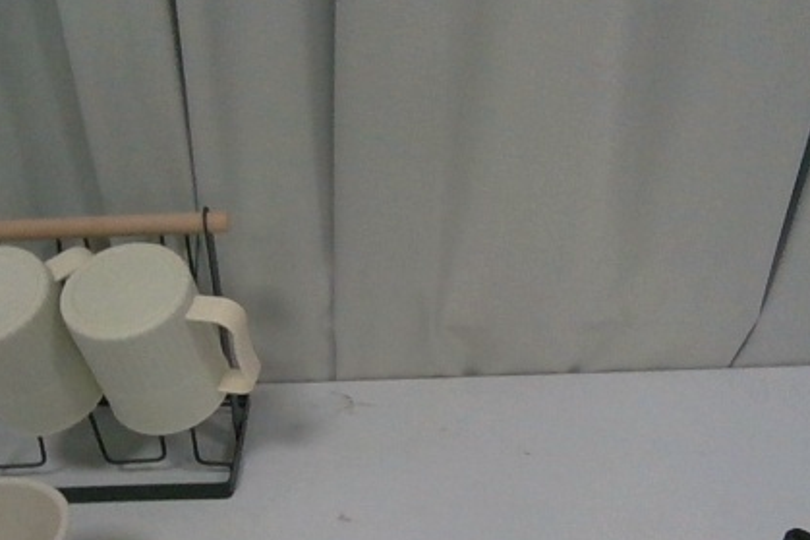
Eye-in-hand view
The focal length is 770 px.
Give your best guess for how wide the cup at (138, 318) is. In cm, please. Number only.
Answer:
8.2
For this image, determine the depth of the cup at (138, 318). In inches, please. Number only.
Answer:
16.6
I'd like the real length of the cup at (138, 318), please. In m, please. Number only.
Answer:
0.117
